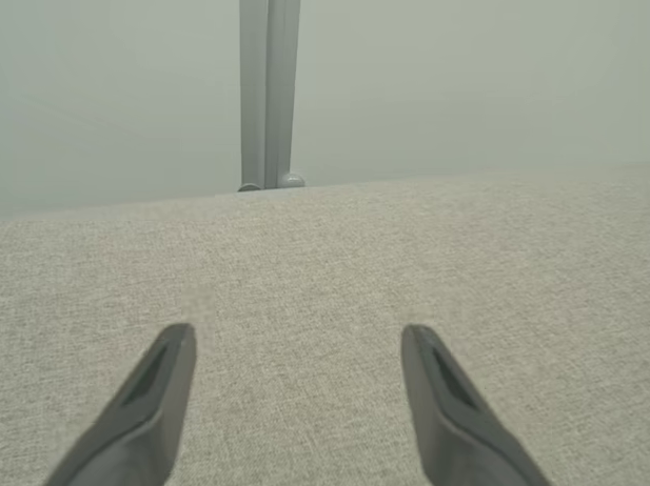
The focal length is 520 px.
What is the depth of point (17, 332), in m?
0.20
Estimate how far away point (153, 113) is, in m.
0.57
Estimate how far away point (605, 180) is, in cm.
38.7
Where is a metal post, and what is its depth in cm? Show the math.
Position in the image: (269, 66)
Edge pixels: (240, 71), (295, 71)
Span in the image = 295 − 240 = 55 px
True span ≈ 6.4 cm
Depth = focal length × true span / span in the image = 520 × 6.4 / 55 = 60.5 cm
